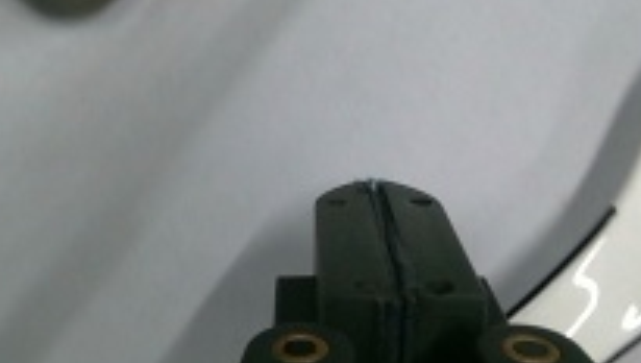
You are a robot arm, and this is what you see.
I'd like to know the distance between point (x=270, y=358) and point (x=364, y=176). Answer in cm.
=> 5.6 cm
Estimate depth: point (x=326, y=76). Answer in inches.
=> 5.0 in
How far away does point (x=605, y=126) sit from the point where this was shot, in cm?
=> 12.7 cm
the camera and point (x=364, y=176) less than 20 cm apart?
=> Yes
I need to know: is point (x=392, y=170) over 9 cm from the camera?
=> Yes
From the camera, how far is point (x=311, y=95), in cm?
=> 12.6 cm
